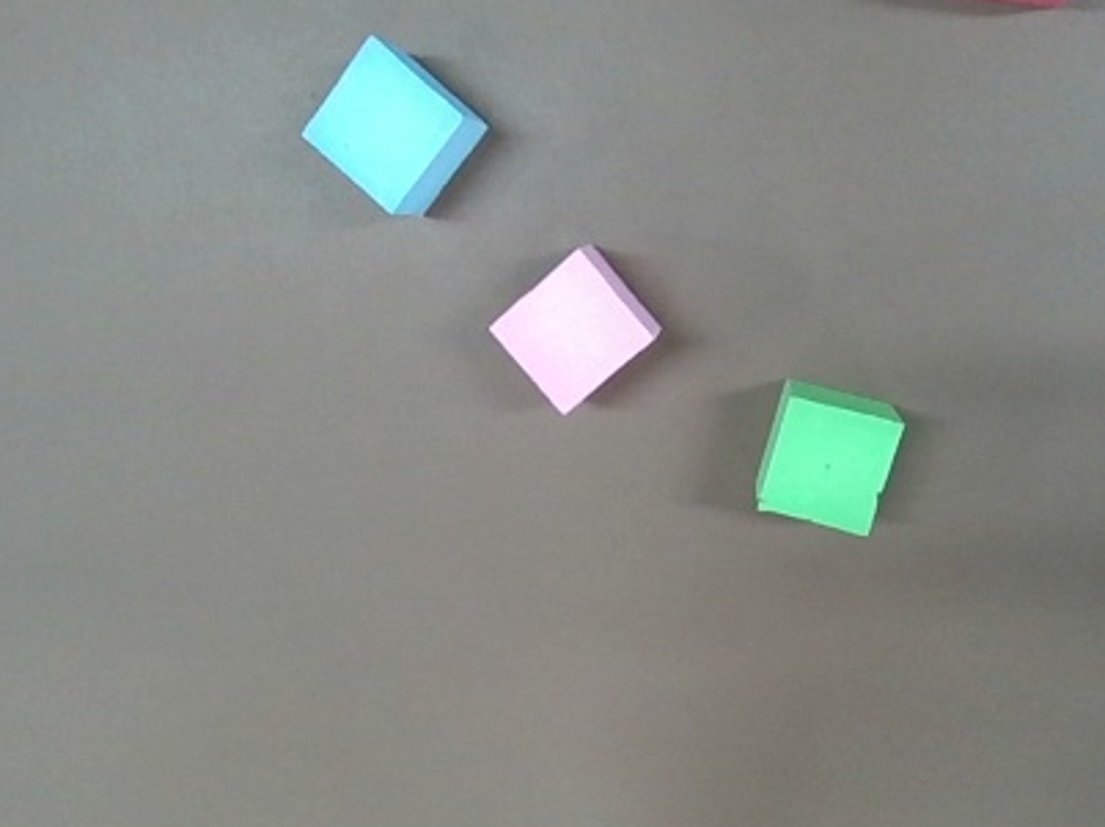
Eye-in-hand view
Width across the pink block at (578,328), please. 6.5 cm
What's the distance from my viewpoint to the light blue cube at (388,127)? 52.0 cm
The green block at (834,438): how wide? 6.3 cm
